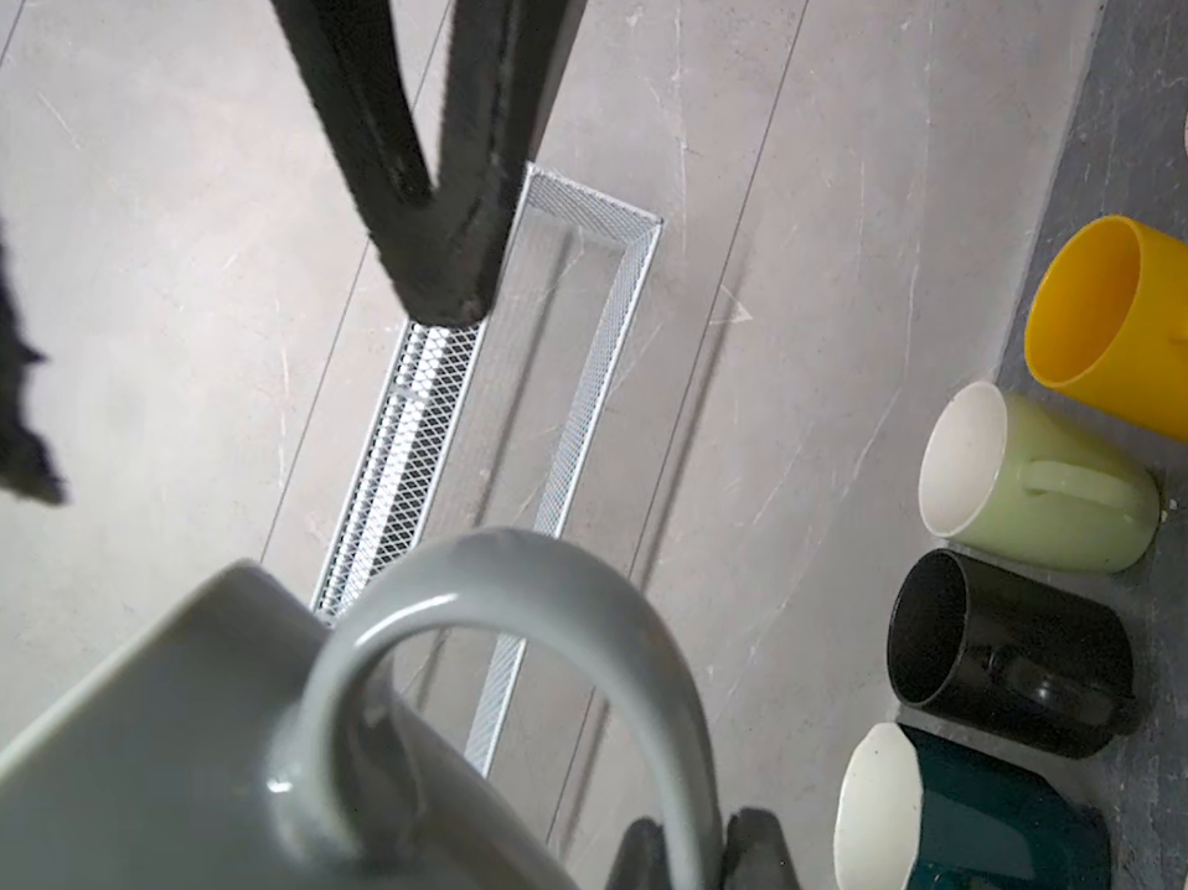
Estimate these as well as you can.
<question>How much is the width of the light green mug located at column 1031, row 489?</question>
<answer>It's about 0.069 m across.</answer>
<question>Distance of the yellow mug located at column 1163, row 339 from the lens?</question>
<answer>The depth is 0.357 m.</answer>
